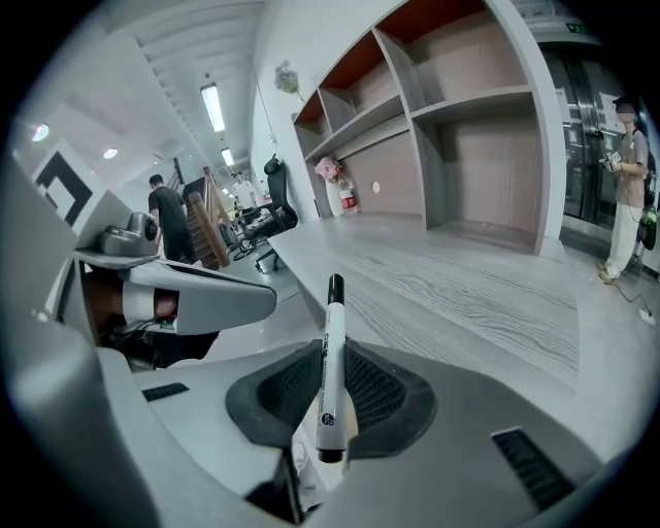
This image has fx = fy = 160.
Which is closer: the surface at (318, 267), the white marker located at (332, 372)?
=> the white marker located at (332, 372)
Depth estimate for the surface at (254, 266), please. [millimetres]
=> approximately 1925 mm
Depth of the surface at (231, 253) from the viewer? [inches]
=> approximately 114.8 in
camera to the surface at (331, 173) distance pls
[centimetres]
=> approximately 69.1 cm
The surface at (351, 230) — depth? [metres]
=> approximately 0.512 m
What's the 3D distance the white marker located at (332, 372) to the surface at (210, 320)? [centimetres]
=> approximately 8.7 cm
